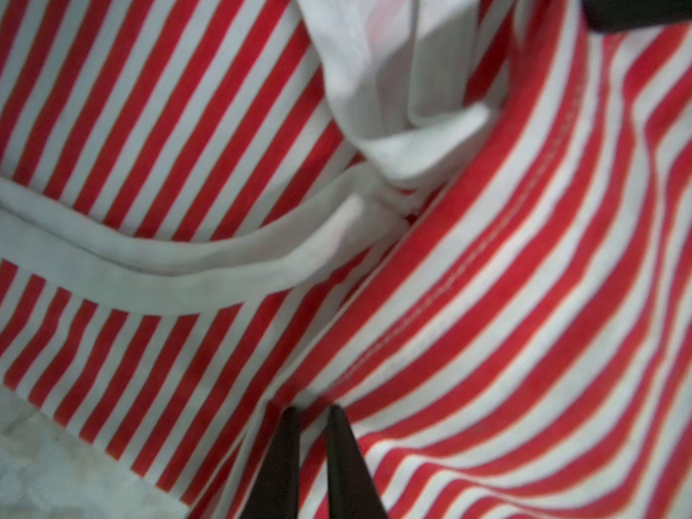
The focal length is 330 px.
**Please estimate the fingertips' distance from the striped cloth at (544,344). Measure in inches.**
2.7 inches

